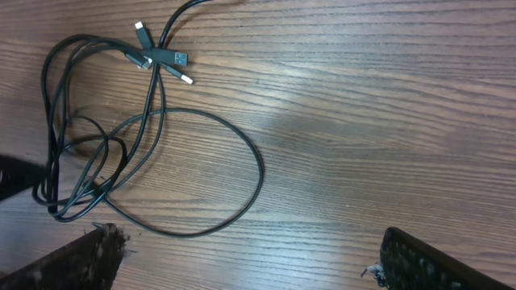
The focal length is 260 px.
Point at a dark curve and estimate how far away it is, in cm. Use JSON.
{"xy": [90, 193], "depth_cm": 33.4}
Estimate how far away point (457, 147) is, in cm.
24.8
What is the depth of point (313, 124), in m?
0.271
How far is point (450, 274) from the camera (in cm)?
6.4
